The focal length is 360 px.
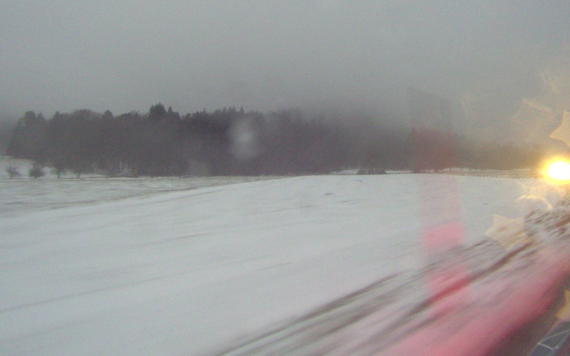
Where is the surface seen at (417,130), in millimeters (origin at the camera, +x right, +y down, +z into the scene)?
(1429, -502, 3984)

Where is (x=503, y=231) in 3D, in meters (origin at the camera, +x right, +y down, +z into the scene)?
(6.31, 1.48, 10.90)

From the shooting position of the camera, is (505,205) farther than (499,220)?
Yes

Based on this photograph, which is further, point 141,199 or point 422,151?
point 141,199

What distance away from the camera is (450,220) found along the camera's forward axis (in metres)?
14.1

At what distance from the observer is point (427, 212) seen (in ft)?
52.5

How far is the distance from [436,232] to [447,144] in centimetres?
829

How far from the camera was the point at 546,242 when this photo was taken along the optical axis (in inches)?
322

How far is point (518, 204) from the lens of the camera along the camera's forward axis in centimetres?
1904

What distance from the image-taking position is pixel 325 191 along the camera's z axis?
94.9ft

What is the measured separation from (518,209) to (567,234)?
28.2ft

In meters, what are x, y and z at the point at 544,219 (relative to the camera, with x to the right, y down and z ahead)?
(8.82, 1.33, 12.91)

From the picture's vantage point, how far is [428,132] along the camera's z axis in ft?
13.2

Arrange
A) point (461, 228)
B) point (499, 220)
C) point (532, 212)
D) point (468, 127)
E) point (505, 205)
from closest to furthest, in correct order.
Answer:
point (468, 127) → point (461, 228) → point (499, 220) → point (532, 212) → point (505, 205)

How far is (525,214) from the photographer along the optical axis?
15.1 m

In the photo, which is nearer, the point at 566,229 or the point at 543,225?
the point at 566,229

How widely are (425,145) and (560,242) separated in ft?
19.7

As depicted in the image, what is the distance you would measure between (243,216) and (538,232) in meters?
9.71

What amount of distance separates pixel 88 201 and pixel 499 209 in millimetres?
20861

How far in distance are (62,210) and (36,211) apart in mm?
1048

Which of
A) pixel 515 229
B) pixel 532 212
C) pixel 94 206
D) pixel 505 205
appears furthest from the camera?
pixel 505 205

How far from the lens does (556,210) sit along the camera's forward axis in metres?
15.2

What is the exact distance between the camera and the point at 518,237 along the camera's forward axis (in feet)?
30.5
